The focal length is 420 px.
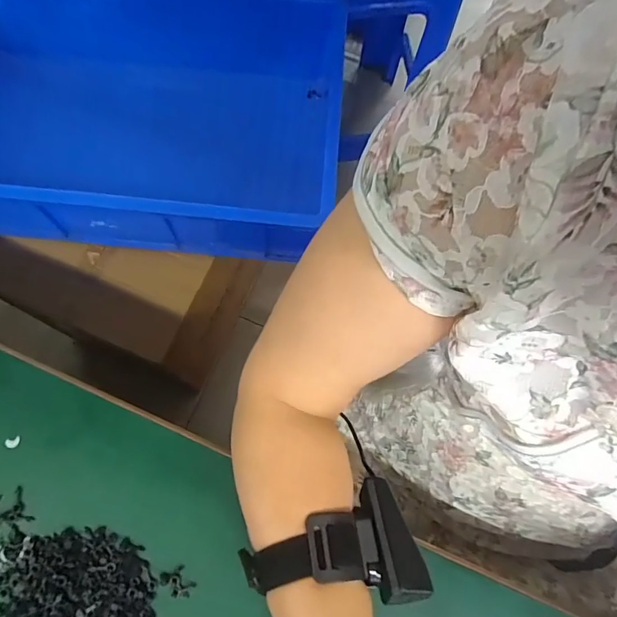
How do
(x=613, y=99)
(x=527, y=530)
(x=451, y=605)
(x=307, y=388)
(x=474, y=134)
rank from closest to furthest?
(x=613, y=99) → (x=474, y=134) → (x=307, y=388) → (x=451, y=605) → (x=527, y=530)

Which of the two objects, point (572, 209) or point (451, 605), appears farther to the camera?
point (451, 605)

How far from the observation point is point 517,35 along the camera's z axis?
0.467 feet

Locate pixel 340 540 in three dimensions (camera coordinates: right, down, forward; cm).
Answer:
(1.7, 13.1, 23.0)

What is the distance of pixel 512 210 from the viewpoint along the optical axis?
0.15 meters

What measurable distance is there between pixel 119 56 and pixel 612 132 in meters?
0.83

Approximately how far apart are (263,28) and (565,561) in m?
0.82

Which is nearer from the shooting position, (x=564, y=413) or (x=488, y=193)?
(x=488, y=193)

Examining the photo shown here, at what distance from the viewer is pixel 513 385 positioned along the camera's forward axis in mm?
213

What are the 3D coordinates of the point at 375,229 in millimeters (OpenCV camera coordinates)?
(27, -33, 189)

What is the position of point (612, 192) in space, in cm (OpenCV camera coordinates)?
(8.6, -3.2, 13.4)

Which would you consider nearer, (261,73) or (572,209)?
(572,209)

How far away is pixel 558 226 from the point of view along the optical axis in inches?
5.47

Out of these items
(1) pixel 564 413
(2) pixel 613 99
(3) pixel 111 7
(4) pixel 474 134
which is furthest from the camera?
(3) pixel 111 7

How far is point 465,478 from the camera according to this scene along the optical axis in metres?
0.36

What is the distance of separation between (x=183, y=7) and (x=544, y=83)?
0.72 metres

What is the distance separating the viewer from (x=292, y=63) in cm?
76.7

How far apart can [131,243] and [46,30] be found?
0.38 metres

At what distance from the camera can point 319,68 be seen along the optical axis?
2.512ft

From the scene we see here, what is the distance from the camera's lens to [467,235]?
16.6 cm

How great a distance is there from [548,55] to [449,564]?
0.978 ft

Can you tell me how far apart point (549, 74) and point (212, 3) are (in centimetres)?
70.6

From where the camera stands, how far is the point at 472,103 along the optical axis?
0.15 meters
